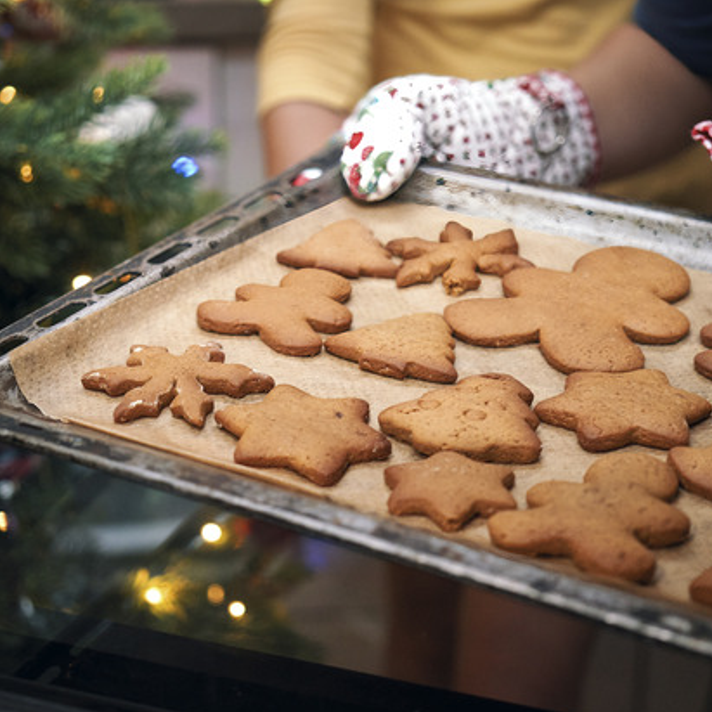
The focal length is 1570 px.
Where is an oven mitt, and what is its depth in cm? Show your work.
Location: (470, 130)
Edges: (343, 137), (593, 125)
Size in the image = √((593 − 343)² + (137 − 125)²) = 250 px
Physical size ≈ 14.3 cm
Distance = focal length × physical size / size in the image = 1570 × 14.3 / 250 = 89.8 cm
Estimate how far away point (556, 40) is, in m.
1.073
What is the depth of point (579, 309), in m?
0.766
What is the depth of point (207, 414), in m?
0.694
